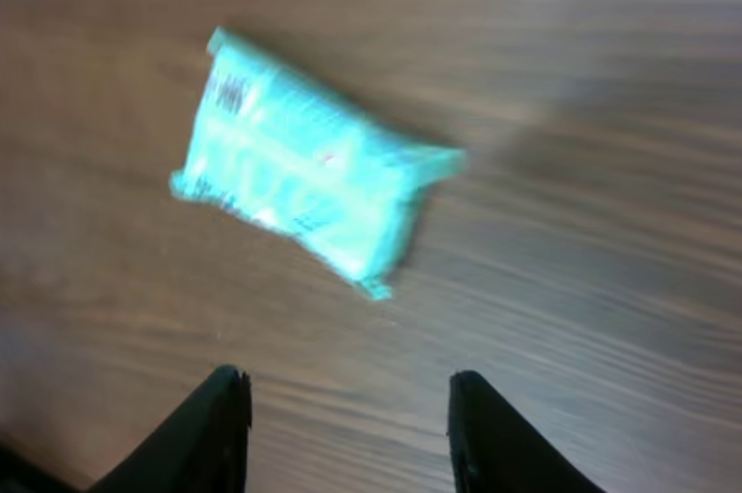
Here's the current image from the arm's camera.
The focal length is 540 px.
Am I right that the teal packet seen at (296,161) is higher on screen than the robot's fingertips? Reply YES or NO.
YES

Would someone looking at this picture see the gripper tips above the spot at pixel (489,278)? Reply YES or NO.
NO

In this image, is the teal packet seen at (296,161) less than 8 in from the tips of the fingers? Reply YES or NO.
YES

